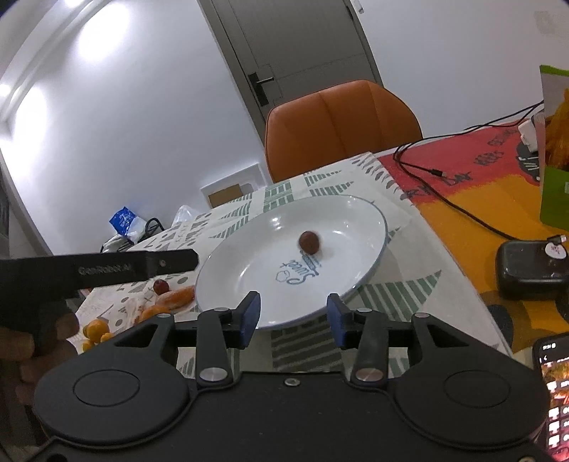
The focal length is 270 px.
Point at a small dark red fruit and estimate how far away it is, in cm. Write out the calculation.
Location: (309, 241)
Edge pixels: (309, 231), (309, 254)
Size in pixels = 254 - 231 = 23 px
Real size ~ 2.5 cm
Depth = focal length * real size / size in pixels = 270 * 2.5 / 23 = 29.3 cm
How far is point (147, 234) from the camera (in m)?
1.77
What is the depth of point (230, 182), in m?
1.76
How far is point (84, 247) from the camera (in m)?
2.01
